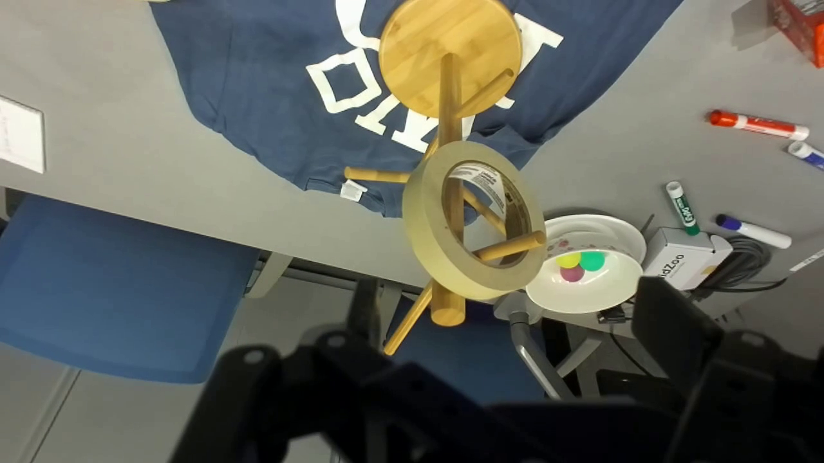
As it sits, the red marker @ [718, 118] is 1.7cm tall.
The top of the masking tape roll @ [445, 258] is 34.6cm above the table.
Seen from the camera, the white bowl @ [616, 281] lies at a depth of 76.4cm.
